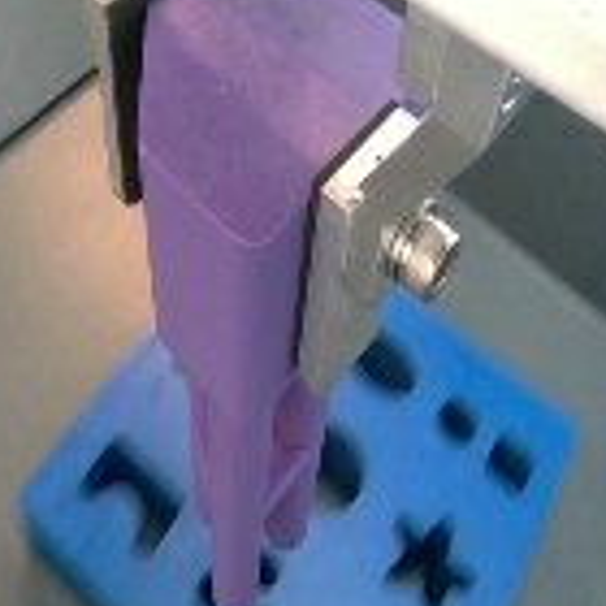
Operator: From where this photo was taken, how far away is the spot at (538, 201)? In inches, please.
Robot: Around 20.5 in.
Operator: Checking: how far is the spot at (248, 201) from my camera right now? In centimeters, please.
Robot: Around 11.2 cm.
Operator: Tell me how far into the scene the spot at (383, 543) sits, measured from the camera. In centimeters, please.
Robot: Around 35.9 cm.
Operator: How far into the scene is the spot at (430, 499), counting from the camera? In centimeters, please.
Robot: Around 37.4 cm.
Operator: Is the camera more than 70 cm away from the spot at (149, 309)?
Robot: No.
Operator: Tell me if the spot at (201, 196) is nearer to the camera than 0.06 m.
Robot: No.
